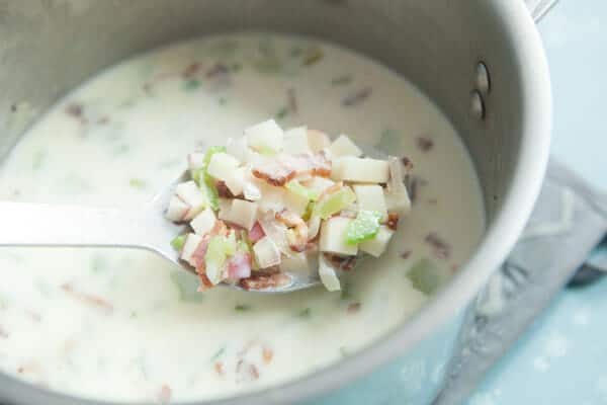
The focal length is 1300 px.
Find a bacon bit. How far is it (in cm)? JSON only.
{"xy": [291, 168], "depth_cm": 39.8}
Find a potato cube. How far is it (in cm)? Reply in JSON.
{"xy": [265, 136], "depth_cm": 41.6}
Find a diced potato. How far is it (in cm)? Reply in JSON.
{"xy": [360, 170], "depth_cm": 40.1}
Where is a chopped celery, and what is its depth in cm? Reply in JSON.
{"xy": [218, 256], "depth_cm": 38.9}
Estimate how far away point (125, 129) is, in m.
0.46
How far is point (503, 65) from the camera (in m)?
0.39
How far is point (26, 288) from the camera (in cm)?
42.4
